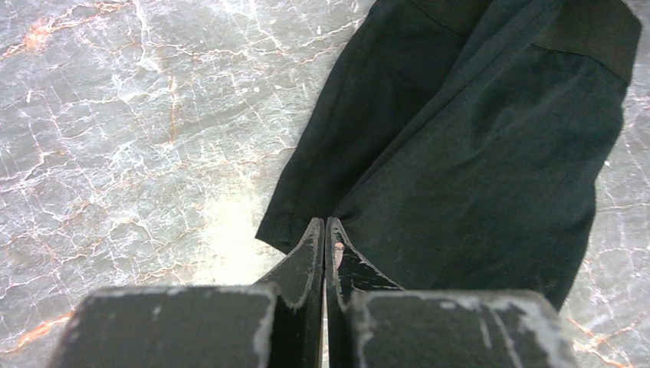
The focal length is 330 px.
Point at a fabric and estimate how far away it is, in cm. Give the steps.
Pixel: (464, 128)
Edge pixels: (320, 96), (595, 177)
Apparent size = √((595 - 320)² + (177 - 96)²) = 287 px
True size ≈ 19.1 cm
Depth = focal length · true size / apparent size = 330 · 19.1 / 287 = 22.0 cm
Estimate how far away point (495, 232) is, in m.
0.215
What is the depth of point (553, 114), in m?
0.215
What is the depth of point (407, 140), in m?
0.208
